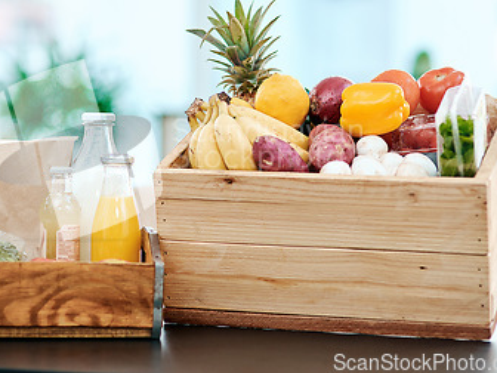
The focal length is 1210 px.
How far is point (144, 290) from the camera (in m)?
1.66
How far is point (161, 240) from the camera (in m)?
1.74
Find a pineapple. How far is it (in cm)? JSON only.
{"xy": [240, 49], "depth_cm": 195.2}
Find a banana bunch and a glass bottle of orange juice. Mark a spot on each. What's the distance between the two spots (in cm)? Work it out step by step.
Banana bunch: at (232, 133), depth ≈ 178.6 cm
Glass bottle of orange juice: at (116, 213), depth ≈ 174.2 cm
Offset in the image plane ≈ 20.5 cm
Depth offset = 178.6 - 174.2 = 4.4 cm
Total distance = sqrt(offset in the image plane^2 + depth offset^2) = sqrt(20.5^2 + 4.4^2) = 21.0 cm
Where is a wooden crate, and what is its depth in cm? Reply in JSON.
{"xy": [342, 246], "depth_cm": 168.8}
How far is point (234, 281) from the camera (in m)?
1.73
